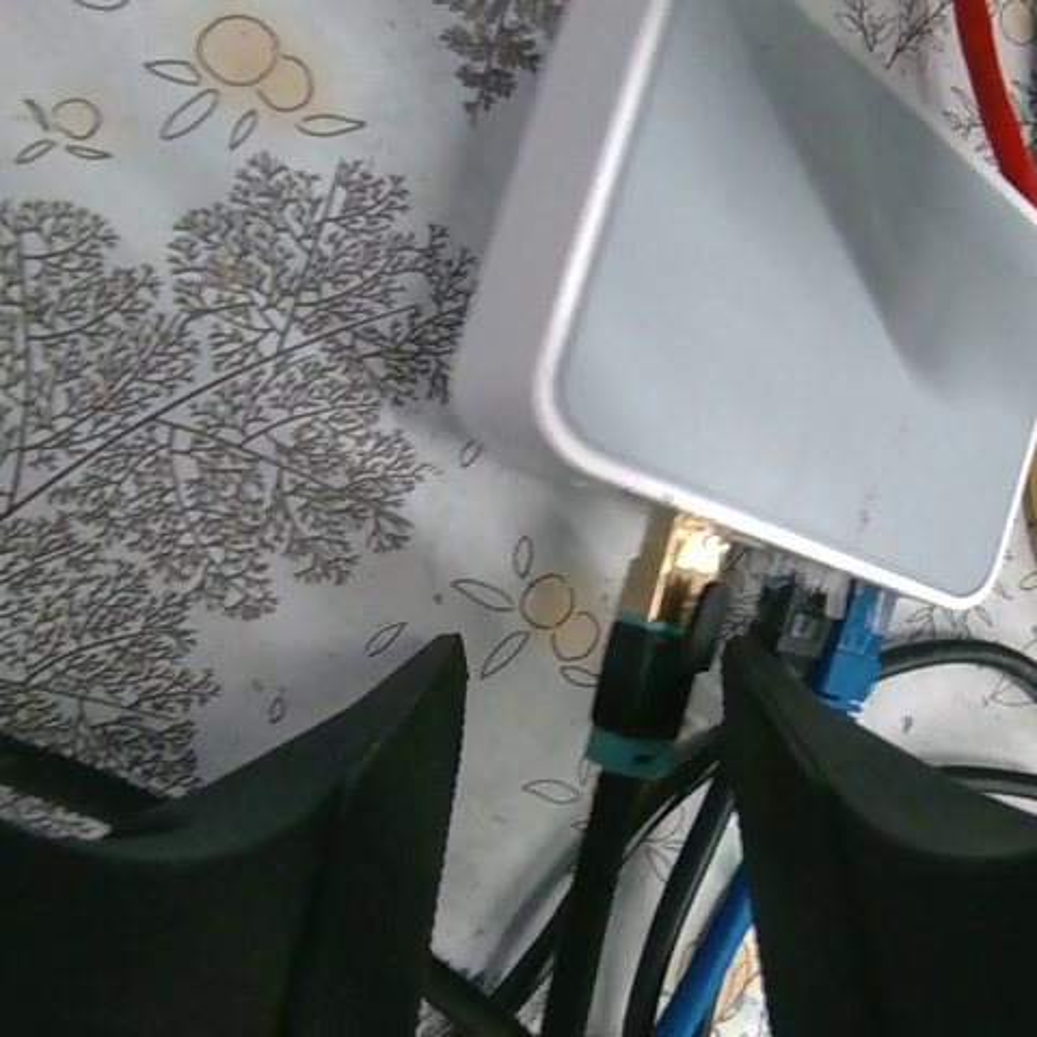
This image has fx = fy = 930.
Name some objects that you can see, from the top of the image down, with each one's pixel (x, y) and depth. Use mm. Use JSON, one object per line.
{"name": "blue ethernet cable", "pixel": [845, 672], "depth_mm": 156}
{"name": "black cable", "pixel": [694, 761], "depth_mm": 168}
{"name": "black cable", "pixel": [610, 828], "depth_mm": 136}
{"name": "black cable", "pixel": [664, 932], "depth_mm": 165}

